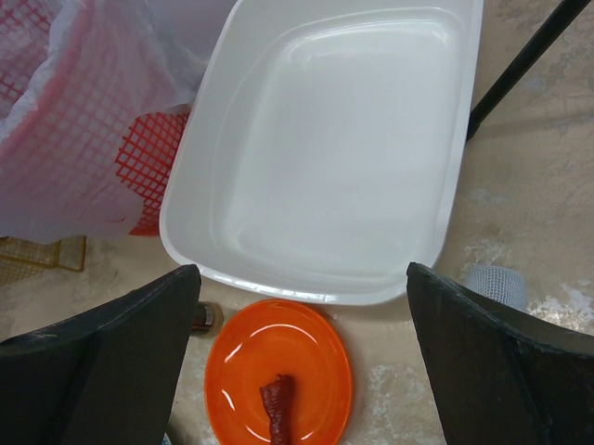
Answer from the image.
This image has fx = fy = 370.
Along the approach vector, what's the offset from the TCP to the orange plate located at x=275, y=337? around 6.3 centimeters
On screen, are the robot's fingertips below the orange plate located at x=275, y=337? no
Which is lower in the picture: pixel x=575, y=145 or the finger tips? the finger tips
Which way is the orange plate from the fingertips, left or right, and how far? left by 2.7 centimeters
